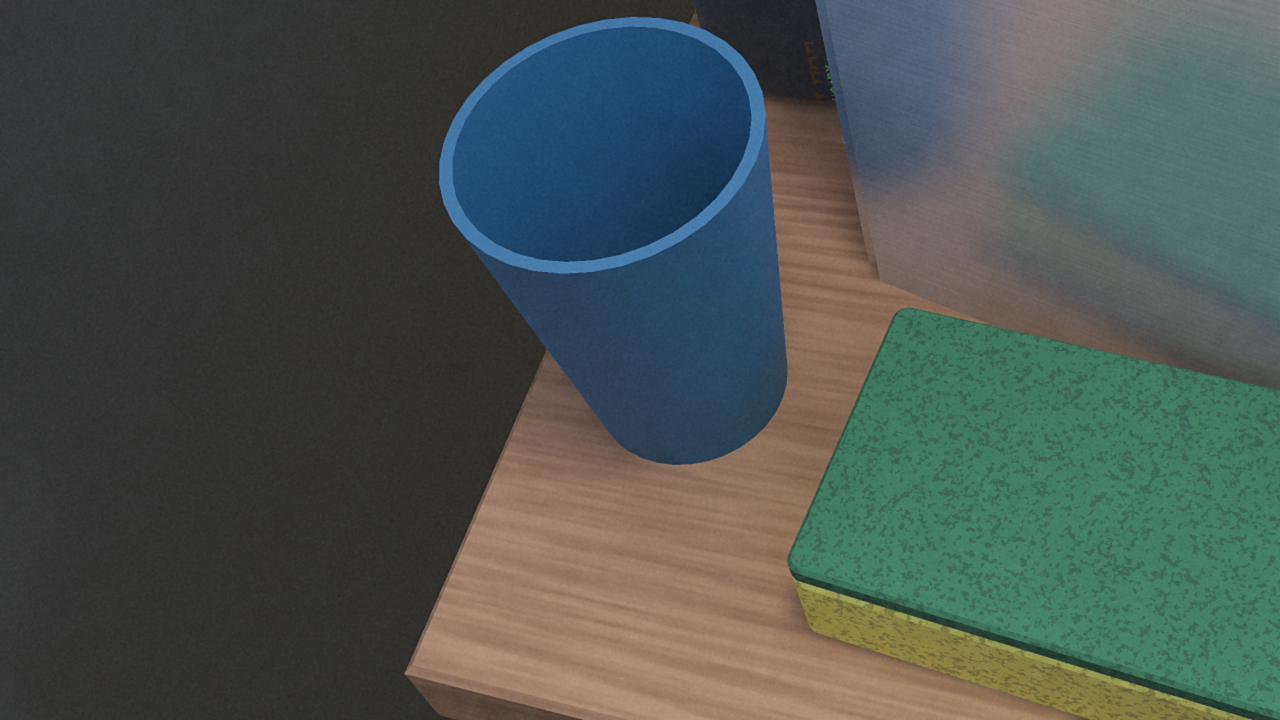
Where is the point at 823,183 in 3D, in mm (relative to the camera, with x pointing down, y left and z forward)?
(-49, -51, 466)

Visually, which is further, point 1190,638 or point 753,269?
point 753,269

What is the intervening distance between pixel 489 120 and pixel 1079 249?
13.7 cm

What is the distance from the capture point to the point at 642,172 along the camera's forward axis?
414mm

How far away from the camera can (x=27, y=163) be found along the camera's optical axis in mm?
572

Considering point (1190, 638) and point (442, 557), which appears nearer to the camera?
point (1190, 638)

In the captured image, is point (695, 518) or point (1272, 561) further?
point (695, 518)

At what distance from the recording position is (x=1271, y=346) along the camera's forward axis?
1.194 feet

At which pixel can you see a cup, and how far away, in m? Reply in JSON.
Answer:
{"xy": [618, 183], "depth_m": 0.415}

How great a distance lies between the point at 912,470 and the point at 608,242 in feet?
0.341

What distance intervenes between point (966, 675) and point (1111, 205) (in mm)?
107

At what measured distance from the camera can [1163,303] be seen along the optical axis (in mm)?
375

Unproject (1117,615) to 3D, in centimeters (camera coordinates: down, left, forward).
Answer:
(5.2, -9.7, 34.0)

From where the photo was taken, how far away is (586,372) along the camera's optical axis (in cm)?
38.8

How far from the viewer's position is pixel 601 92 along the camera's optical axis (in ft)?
1.296

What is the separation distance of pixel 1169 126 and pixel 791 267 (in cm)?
14.1

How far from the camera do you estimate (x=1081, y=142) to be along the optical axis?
34.8 centimetres

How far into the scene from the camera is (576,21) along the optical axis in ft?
3.101
